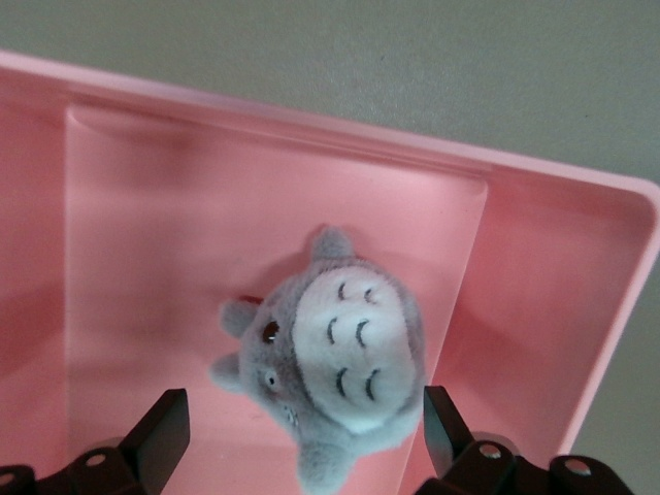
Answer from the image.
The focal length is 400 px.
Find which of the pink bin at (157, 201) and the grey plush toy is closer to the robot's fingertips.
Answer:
grey plush toy
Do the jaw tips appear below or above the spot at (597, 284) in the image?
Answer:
below
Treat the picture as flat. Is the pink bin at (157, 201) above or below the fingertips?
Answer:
above
